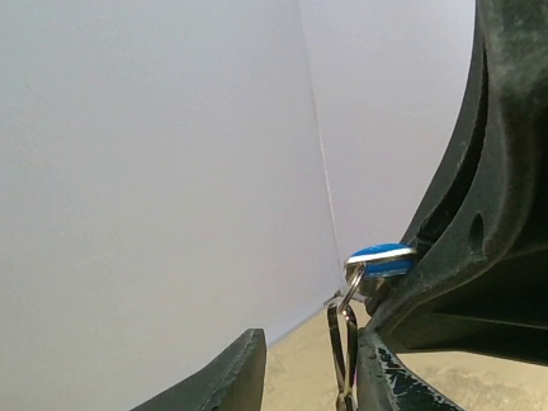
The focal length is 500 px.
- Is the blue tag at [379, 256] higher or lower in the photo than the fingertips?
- Higher.
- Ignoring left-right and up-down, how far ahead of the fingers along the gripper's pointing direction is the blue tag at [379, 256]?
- Around 0.5 in.
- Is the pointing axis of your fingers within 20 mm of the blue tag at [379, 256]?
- Nope.
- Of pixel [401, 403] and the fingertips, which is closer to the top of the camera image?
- The fingertips.
